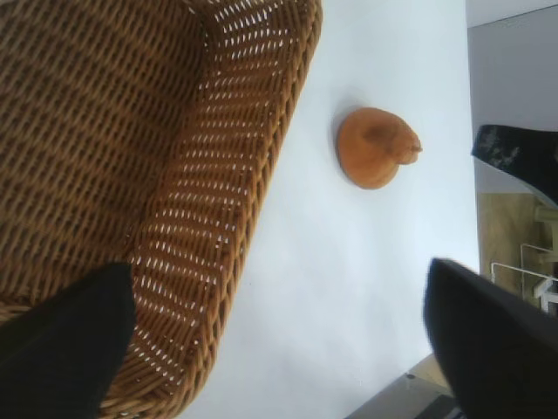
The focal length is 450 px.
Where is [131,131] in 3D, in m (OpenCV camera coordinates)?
(-0.101, -0.044, 0.296)

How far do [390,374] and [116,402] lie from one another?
41.0cm

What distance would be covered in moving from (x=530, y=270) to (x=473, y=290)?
369.4 centimetres

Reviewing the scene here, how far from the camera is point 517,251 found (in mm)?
3214

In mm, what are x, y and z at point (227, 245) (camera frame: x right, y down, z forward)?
(-33, 27, 257)

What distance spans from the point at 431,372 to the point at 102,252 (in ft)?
1.54

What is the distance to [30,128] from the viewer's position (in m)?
0.26

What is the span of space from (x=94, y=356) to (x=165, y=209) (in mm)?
202

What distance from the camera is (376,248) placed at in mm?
518

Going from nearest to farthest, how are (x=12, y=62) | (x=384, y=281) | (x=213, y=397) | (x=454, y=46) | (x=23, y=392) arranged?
(x=23, y=392) → (x=12, y=62) → (x=213, y=397) → (x=384, y=281) → (x=454, y=46)

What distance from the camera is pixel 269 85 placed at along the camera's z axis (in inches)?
11.50

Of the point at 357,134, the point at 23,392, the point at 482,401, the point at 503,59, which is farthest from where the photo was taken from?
the point at 503,59

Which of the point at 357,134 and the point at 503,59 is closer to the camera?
the point at 357,134

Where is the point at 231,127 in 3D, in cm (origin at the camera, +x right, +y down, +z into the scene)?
(-3.5, -4.7, 29.7)

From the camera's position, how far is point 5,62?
24.6 centimetres

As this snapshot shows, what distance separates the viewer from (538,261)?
331.4cm

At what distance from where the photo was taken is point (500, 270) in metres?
3.01

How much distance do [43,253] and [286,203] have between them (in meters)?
0.21

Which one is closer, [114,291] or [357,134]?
[114,291]

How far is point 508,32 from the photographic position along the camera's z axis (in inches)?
34.49

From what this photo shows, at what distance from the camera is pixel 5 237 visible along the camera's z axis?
0.808 feet

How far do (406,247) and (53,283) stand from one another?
0.41 metres

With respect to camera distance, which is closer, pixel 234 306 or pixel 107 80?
pixel 107 80
